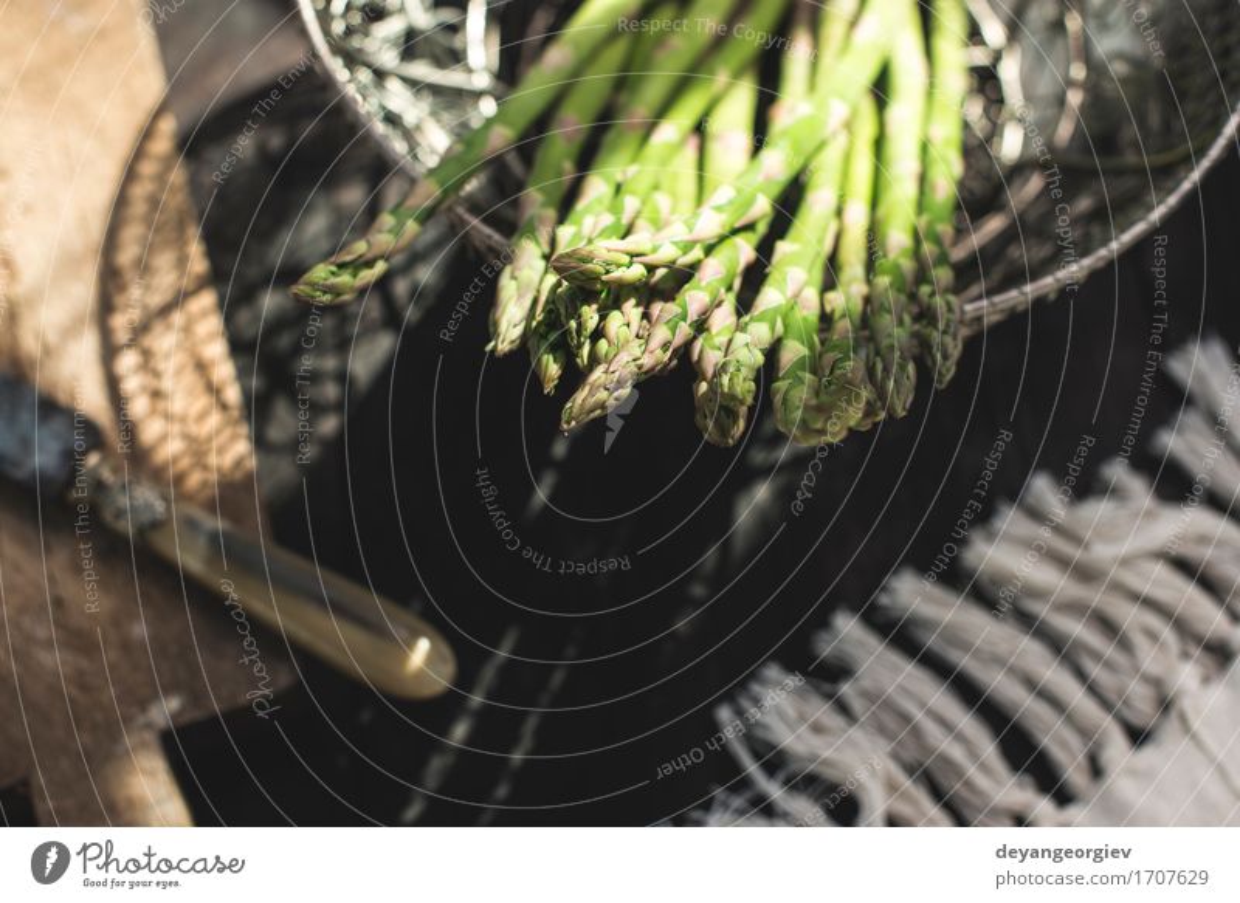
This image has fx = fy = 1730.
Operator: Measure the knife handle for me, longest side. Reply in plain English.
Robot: My estimate is 3.7 in.
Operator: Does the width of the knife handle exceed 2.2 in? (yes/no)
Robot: no
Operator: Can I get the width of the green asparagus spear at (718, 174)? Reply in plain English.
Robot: I'd estimate 0.4 in.
